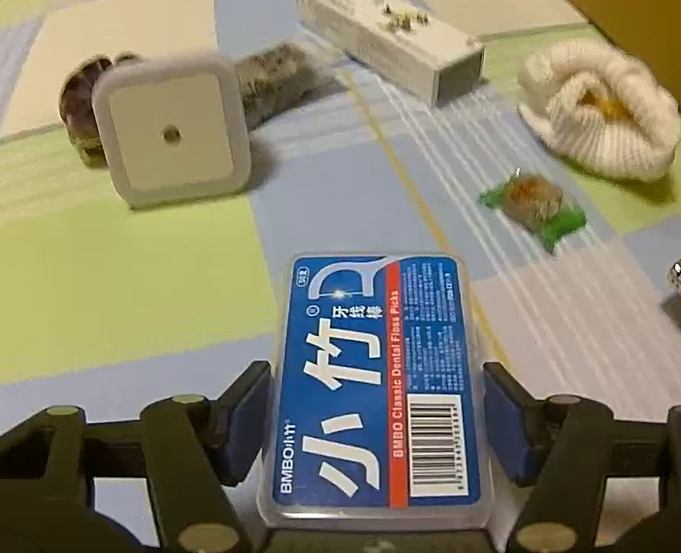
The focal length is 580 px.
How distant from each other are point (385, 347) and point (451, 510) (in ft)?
0.147

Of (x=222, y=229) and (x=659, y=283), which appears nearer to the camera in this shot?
(x=659, y=283)

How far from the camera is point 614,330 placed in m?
0.200

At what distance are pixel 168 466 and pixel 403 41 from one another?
0.869 ft

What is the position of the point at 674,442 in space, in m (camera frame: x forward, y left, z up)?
(0.078, -0.053, -0.028)

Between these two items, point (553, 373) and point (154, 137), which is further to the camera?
point (154, 137)

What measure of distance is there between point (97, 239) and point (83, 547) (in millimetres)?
208

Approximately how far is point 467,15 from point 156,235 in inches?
9.95

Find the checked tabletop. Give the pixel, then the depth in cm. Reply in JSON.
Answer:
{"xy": [8, 285], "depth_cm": 23.0}

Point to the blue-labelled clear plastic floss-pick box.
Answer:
(376,385)

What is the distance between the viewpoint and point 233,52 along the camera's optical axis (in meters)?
0.335

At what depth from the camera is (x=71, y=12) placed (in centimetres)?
39.4

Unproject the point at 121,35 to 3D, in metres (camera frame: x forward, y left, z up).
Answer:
(0.362, 0.157, 0.166)

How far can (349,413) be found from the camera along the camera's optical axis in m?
0.132

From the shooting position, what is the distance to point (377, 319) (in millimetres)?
148

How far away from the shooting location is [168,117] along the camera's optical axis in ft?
0.753

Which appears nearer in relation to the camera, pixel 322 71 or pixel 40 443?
pixel 40 443

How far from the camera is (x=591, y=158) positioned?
24.4 cm

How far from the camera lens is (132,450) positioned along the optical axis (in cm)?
9.2
